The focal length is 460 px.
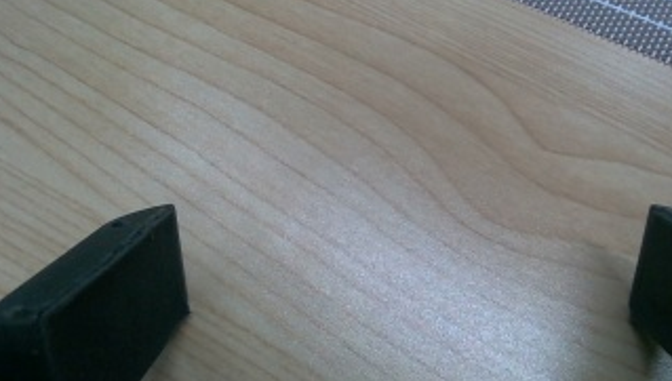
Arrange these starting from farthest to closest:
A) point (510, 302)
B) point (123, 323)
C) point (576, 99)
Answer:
1. point (576, 99)
2. point (510, 302)
3. point (123, 323)

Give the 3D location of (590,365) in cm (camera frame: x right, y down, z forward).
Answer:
(5.1, 3.5, 8.7)

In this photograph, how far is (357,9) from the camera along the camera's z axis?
0.14 meters

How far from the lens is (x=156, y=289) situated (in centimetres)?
7.6

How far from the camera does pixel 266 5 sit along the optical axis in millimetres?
138

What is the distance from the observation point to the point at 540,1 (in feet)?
0.43

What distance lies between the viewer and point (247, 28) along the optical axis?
0.13 m

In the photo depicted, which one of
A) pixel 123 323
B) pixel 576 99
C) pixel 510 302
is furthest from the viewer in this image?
pixel 576 99

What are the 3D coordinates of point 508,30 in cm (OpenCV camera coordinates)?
(5.0, -4.6, 12.8)

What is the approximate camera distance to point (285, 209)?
0.352 feet

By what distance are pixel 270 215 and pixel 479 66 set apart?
69 mm

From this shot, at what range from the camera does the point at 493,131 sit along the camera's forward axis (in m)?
0.11

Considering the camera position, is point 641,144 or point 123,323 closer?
point 123,323

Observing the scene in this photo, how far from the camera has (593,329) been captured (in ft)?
0.30

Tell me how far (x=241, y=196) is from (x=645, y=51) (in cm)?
11.6

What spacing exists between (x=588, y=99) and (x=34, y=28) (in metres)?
0.16

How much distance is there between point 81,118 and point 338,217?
7.3 cm

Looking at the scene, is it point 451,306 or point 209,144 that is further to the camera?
point 209,144

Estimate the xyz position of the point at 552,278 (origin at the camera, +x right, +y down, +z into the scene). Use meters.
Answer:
(0.047, 0.019, 0.096)

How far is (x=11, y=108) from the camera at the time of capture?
0.412 feet

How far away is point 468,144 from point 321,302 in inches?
2.07

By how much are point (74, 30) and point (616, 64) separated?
0.15 m
